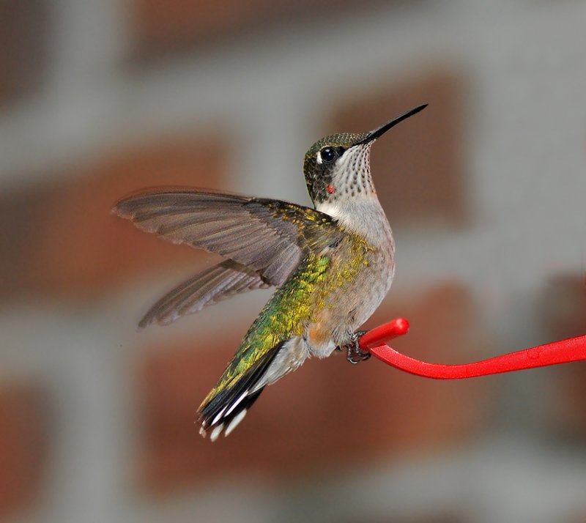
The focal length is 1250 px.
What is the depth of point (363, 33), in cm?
34.9
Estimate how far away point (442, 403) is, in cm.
34.4
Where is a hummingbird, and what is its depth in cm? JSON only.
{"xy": [286, 259], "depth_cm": 26.0}
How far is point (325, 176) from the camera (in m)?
0.27
